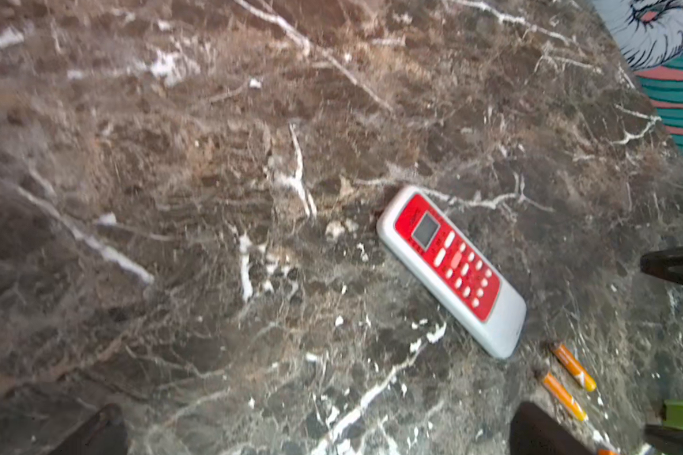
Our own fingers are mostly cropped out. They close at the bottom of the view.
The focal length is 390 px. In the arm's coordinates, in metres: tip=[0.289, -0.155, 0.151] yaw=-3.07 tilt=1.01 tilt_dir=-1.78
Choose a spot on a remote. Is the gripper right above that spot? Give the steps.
Remote: pixel (427, 243)
Going straight down, the gripper lands at: (207, 425)
Error right in the picture ≈ 0.146 m
Error up in the picture ≈ 0.110 m
Picture right, in the arm's axes = (cos(yaw), sin(yaw)) = (cos(-3.07), sin(-3.07)) = (-0.997, -0.072)
Picture up, in the arm's axes = (-sin(yaw), cos(yaw)) = (0.072, -0.997)
Move = error right × picture right + error up × picture up = 0.146 × (-0.997, -0.072) + 0.110 × (0.072, -0.997) = (-0.138, -0.120) m
Goal = tip + move = (0.289, -0.155) + (-0.138, -0.120) = (0.151, -0.275) m
Distance to move = √((-0.138)² + (-0.120)²) = 0.183 m
Lined up (within 0.02 m)? 0.183 ≥ 0.02, so no
